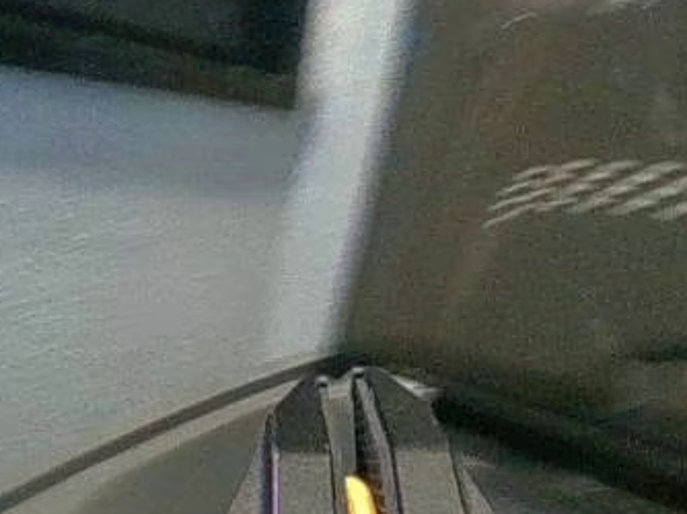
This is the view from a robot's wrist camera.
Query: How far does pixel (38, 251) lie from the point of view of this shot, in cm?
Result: Looks like 46.5 centimetres.
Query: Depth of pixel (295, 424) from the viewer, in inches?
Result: 3.6 inches.
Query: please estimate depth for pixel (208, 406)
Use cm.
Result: The camera is 34.5 centimetres from pixel (208, 406).
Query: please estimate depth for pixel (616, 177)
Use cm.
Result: I'd say 45.1 centimetres.
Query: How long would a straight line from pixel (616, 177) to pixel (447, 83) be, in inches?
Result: Close to 4.4 inches.
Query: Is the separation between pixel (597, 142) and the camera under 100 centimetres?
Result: yes
